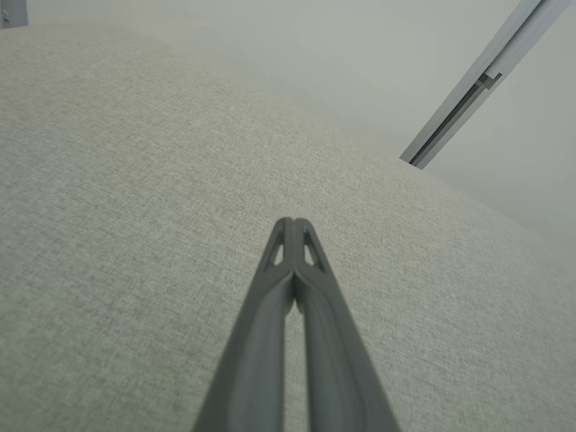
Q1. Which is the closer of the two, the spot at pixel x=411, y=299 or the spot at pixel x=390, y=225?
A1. spot at pixel x=411, y=299

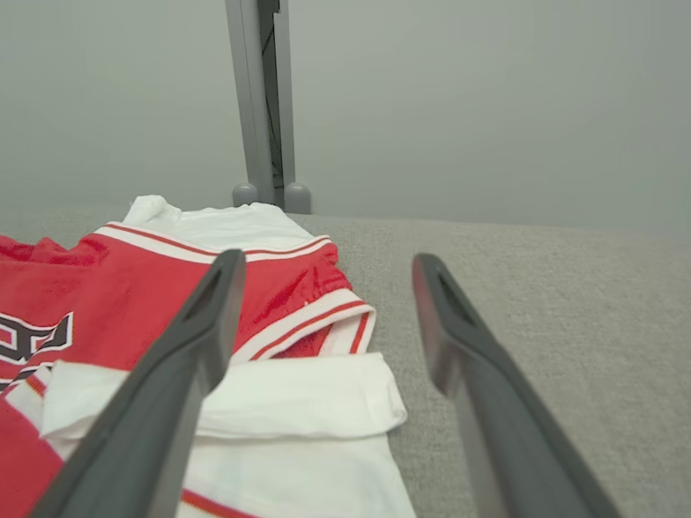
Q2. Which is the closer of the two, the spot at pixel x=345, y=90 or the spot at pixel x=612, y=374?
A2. spot at pixel x=612, y=374

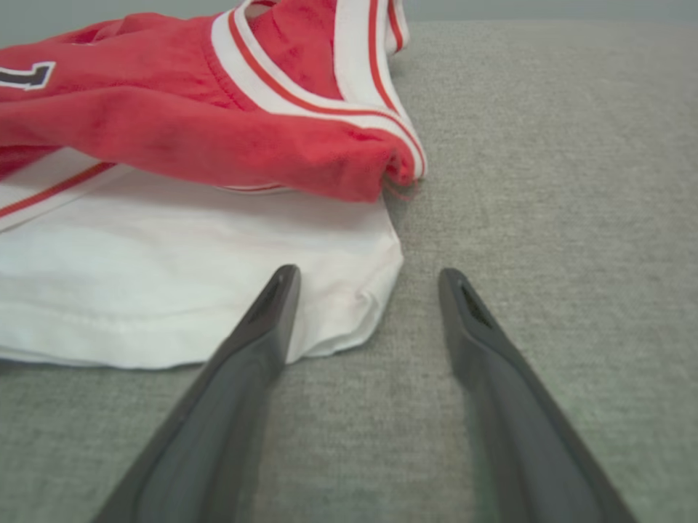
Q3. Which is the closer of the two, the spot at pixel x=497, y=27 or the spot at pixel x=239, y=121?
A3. spot at pixel x=239, y=121

